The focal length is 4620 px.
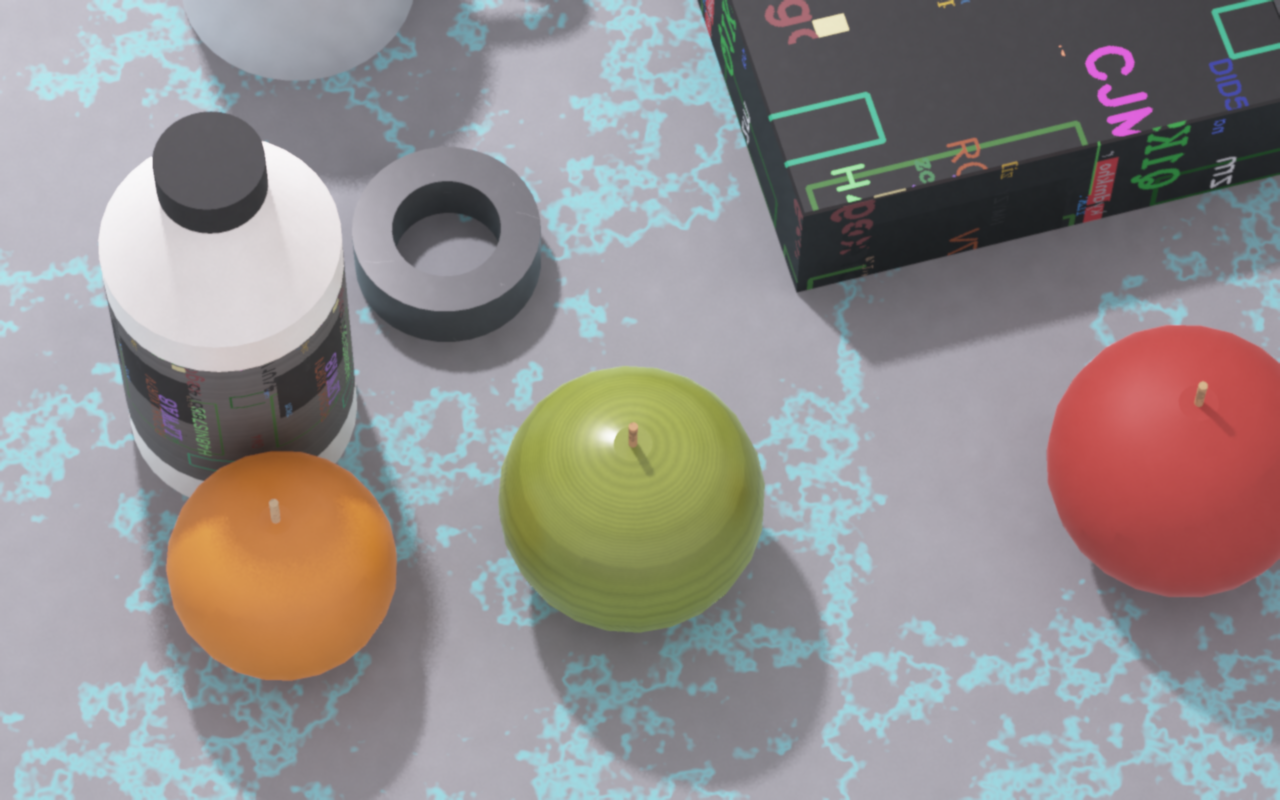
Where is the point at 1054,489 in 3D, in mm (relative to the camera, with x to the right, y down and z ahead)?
(116, 25, 1295)

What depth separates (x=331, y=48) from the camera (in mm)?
1383

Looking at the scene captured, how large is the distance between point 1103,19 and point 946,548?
164 millimetres

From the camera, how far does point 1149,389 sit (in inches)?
50.10

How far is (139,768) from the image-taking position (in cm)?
129.2

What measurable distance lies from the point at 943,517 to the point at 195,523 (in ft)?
0.71

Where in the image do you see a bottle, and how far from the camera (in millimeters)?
(228, 302), 1236 millimeters

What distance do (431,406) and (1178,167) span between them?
0.757 ft

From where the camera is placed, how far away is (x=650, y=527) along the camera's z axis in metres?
1.26

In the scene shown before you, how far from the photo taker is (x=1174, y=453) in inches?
49.77

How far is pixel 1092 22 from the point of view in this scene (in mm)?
1353

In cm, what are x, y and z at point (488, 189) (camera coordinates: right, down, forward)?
(-4.4, -6.2, 135.7)

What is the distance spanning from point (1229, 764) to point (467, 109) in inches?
11.96

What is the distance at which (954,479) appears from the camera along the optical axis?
1336mm

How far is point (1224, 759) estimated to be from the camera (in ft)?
4.25
